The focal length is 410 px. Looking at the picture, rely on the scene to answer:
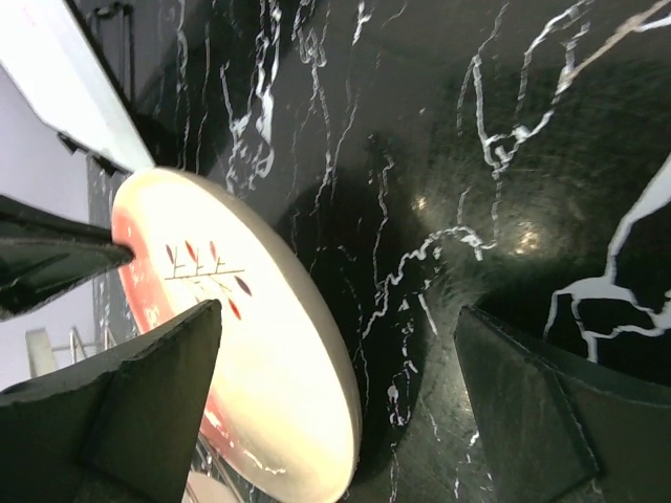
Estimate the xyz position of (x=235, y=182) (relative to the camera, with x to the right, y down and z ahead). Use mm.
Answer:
(-70, -49, 277)

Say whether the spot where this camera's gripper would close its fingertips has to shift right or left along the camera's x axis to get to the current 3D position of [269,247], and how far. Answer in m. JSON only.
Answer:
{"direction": "left", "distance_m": 0.024}

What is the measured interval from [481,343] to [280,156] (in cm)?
15.9

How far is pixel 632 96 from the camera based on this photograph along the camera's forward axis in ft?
0.35

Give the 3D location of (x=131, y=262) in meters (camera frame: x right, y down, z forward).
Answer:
(-0.140, 0.004, 0.275)

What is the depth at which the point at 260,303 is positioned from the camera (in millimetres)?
184

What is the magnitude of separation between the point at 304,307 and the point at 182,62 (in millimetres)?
264

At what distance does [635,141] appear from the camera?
0.351 ft

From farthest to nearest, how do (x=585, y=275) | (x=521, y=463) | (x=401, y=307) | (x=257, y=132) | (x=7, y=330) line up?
(x=7, y=330)
(x=257, y=132)
(x=401, y=307)
(x=585, y=275)
(x=521, y=463)

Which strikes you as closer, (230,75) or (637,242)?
(637,242)

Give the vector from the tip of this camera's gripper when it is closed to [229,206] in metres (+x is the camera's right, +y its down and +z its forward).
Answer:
(-0.040, -0.038, 0.006)

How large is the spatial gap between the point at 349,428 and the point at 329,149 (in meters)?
0.13

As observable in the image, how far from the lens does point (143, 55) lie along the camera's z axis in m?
0.39

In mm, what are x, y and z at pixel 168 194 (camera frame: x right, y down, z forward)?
(-83, -30, 199)

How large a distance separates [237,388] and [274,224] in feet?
0.33

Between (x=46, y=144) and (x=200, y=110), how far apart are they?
510 millimetres

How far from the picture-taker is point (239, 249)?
176 mm

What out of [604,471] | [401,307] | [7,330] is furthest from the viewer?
[7,330]

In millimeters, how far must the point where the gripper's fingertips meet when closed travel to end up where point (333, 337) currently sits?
16

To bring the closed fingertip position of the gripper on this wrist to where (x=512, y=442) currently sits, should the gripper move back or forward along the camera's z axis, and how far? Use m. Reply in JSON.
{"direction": "back", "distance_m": 0.051}

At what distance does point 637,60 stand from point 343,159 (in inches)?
4.57

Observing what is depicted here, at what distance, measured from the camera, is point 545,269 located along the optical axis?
0.421 ft

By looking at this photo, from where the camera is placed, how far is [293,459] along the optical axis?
0.724ft

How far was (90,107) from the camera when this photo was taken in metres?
0.36

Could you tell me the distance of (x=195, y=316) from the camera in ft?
0.41

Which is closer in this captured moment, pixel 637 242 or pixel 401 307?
pixel 637 242

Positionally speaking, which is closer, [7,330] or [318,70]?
[318,70]
